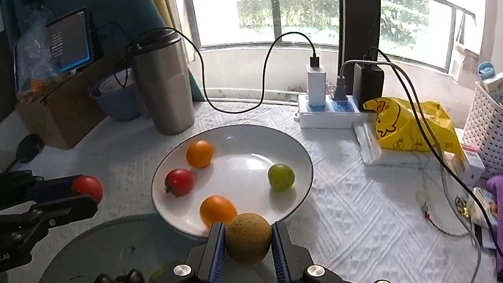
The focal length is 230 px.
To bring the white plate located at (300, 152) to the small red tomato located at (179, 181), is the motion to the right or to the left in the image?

left

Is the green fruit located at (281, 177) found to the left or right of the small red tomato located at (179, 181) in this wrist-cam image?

right

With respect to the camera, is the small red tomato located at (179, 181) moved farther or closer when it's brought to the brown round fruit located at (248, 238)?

closer

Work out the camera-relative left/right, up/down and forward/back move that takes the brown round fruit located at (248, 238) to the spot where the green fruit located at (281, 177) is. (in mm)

34 to the right, then 25 up, then 119 forward

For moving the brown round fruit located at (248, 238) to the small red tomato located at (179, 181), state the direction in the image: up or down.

up

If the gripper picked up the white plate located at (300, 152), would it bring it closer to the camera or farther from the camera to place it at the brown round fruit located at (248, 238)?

closer

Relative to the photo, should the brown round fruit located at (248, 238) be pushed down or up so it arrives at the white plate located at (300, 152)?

up

